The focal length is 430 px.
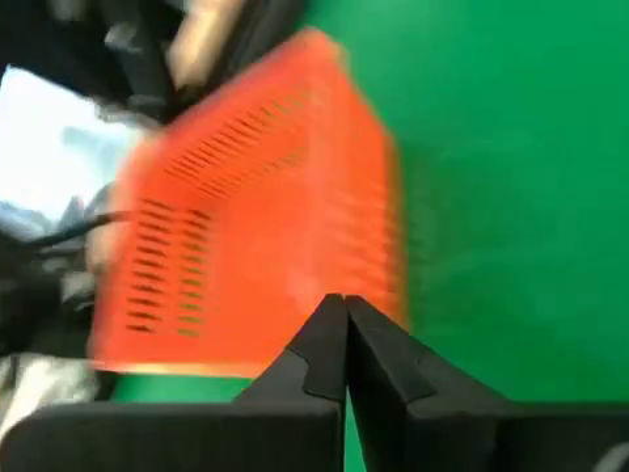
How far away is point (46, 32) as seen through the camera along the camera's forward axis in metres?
0.485

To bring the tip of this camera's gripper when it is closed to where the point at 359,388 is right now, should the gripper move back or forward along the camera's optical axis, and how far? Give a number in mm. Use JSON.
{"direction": "back", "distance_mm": 24}

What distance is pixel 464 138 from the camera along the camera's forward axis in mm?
160

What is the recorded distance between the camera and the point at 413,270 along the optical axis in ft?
0.530

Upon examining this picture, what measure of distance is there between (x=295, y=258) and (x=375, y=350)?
13.3 centimetres

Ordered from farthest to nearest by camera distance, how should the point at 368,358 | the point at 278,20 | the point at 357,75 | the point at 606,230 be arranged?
the point at 278,20
the point at 357,75
the point at 606,230
the point at 368,358

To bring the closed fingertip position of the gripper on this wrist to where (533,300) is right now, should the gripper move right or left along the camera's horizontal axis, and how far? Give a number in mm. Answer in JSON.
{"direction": "right", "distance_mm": 59}

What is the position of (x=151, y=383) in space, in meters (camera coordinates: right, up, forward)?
(-0.108, -0.097, 0.276)

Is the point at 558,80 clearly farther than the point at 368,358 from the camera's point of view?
Yes

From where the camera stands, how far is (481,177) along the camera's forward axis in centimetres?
15.2

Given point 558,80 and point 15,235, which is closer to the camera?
point 558,80

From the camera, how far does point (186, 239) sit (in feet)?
0.805

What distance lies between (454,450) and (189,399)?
0.741ft

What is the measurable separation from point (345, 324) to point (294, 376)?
0.024 meters

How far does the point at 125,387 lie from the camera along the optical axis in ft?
0.980

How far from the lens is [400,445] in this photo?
6.2 cm

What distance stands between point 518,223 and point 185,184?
17.8 cm

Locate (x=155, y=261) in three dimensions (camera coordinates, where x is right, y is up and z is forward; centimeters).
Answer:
(-8.8, -1.4, 23.1)

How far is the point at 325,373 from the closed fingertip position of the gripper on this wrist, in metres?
0.046

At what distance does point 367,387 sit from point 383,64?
0.162 metres

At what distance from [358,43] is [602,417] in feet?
0.688

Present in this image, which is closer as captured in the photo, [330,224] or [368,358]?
[368,358]

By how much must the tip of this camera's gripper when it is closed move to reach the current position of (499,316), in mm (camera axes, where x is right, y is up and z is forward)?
(51, -6, 27)

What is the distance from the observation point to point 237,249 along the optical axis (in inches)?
9.22

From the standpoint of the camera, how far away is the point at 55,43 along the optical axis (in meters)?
0.495

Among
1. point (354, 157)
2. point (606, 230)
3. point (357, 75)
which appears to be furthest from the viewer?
point (357, 75)

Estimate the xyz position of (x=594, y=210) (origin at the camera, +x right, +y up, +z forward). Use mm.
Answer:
(82, 8, 125)
